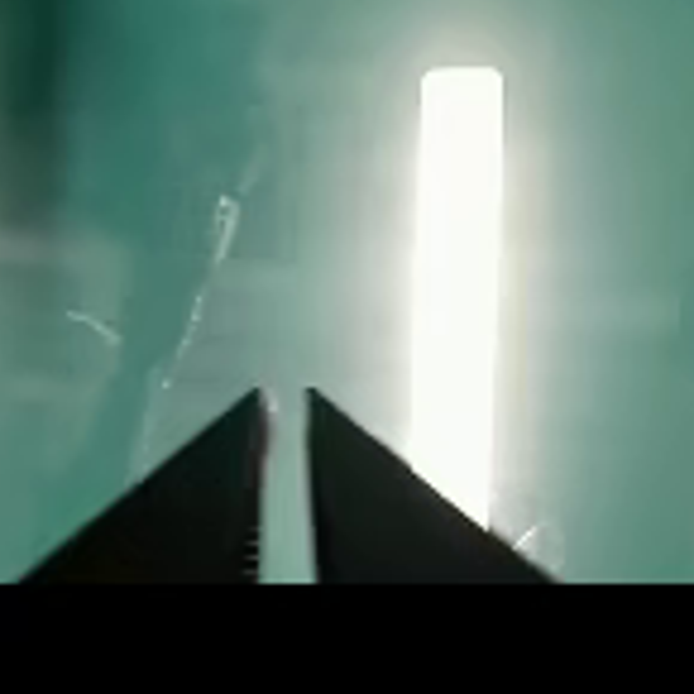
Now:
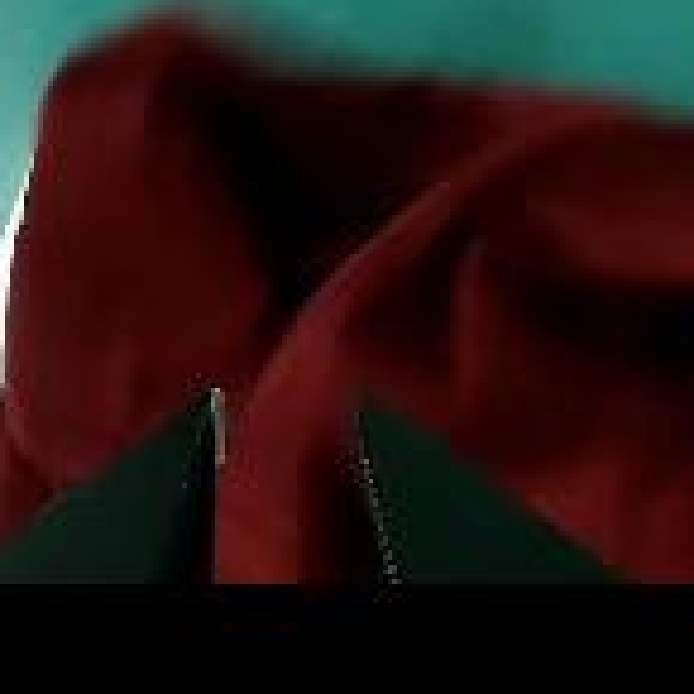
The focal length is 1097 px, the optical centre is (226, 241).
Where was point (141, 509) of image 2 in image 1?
on the gripper
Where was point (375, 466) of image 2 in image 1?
on the gripper
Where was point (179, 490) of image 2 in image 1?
on the gripper
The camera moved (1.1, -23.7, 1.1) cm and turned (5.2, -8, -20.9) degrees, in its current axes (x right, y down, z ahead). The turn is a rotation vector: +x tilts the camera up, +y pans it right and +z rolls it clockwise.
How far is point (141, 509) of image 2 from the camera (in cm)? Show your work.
Match in image 1: it moves with the camera, so can't triangulate
Depth by eye ≈ 12.4 cm
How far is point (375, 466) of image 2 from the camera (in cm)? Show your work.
Match in image 1: it moves with the camera, so can't triangulate
Depth by eye ≈ 13.6 cm
